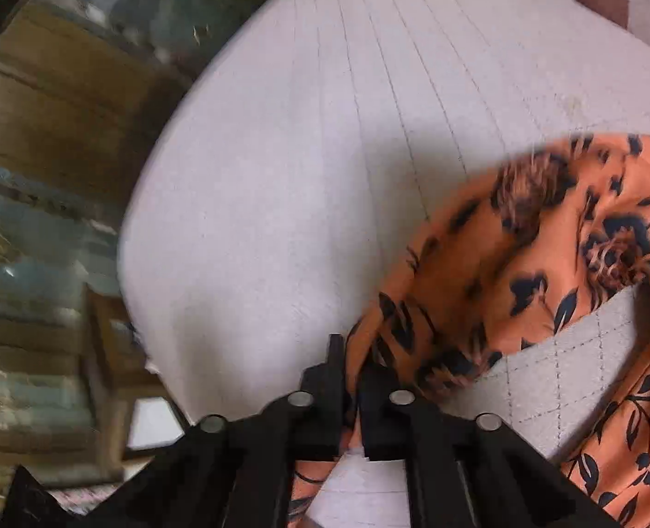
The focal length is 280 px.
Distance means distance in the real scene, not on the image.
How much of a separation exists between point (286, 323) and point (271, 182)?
134 mm

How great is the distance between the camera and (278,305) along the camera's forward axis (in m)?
0.229

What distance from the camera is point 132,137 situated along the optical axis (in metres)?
0.596

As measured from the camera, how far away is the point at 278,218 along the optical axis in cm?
24.7

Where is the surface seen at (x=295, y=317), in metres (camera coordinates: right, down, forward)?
(-0.023, 0.042, 0.219)

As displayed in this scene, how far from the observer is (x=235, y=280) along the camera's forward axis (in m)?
0.259

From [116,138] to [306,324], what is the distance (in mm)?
784

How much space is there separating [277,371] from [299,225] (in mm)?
123

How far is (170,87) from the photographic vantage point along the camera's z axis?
569mm

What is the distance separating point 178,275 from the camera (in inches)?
12.44

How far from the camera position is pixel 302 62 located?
0.282 m

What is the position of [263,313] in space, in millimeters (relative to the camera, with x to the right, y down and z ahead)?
(-53, 43, 236)

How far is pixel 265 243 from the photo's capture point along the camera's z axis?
0.249 m

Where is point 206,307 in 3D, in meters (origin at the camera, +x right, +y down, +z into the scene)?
(-0.125, 0.046, 0.275)

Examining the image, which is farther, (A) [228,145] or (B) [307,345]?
(A) [228,145]

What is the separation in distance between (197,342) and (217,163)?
0.701 feet

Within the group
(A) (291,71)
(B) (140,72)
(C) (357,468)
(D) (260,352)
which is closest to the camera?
(C) (357,468)

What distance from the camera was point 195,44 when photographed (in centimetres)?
52.3

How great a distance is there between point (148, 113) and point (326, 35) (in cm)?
59.1

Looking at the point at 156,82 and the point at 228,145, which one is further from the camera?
the point at 156,82

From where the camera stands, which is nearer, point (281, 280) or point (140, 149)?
point (281, 280)

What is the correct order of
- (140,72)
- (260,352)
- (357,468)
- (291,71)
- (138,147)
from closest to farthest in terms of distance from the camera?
(357,468), (260,352), (291,71), (140,72), (138,147)

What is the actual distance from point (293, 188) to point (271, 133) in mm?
85
